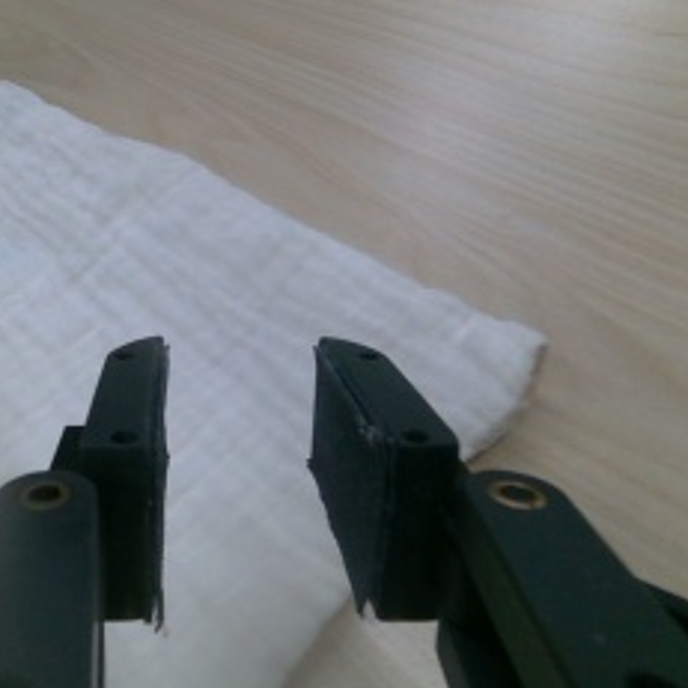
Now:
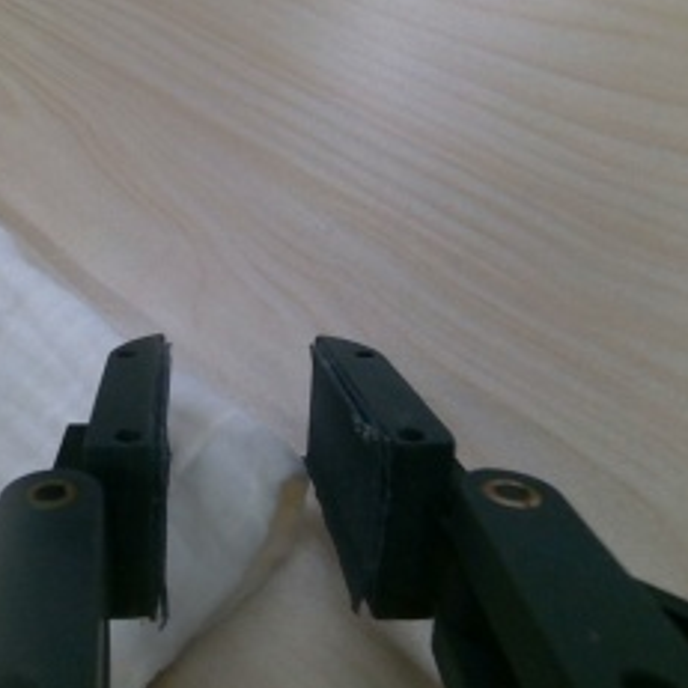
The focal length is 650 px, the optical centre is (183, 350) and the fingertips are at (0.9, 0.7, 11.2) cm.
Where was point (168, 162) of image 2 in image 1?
[375, 172]
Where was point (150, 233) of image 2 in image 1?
[370, 217]
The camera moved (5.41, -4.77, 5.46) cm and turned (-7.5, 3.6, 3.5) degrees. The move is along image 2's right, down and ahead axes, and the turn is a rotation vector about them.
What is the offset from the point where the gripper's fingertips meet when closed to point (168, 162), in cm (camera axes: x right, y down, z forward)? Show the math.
In image 1: (375, 172)
Lens distortion: small
Without the rotation = (375, 172) rotated by (7.5, -3.6, -3.5) degrees = (325, 70)
Parallax in x = 325 - 168 = 157 px
Pixels from centre = 325 - 183 = 142 px
Depth = (focal length * move right - pixels from centre * move ahead) / parallax = (650 * 5.41 - 142 * 5.46) / 157 = (3516.5 - 775.32) / 157 = 2741.18 / 157 = 17.5 cm
Right of the camera = (x - centre x) * depth / focal length = (168 - 183) * 17.5 / 650 = -0.4 cm
Down from the camera = (y - centre y) * depth / focal length = (162 - 350) * 17.5 / 650 = -5.1 cm
From the fingertips = (right, down, depth) - fingertips = (-0.4, -5.1, 17.5) - (0.9, 0.7, 11.2) = (-1.3, -5.8, 6.3) cm
Would the fingertips close on that exact spot? no
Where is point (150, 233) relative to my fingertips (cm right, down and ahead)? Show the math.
In image 1: (370, 217)
Lens distortion: small
Without the rotation = (370, 217) rotated by (7.5, -3.6, -3.5) degrees = (321, 118)
Parallax in x = 321 - 150 = 171 px
Pixels from centre = 321 - 183 = 138 px
Depth = (focal length * move right - pixels from centre * move ahead) / parallax = (650 * 5.41 - 138 * 5.46) / 171 = (3516.5 - 753.48) / 171 = 2763.02 / 171 = 16.2 cm
Right of the camera = (x - centre x) * depth / focal length = (150 - 183) * 16.2 / 650 = -0.8 cm
Down from the camera = (y - centre y) * depth / focal length = (233 - 350) * 16.2 / 650 = -2.9 cm
From the fingertips = (right, down, depth) - fingertips = (-0.8, -2.9, 16.2) - (0.9, 0.7, 11.2) = (-1.7, -3.6, 5.0) cm
Would the fingertips close on that exact spot? no
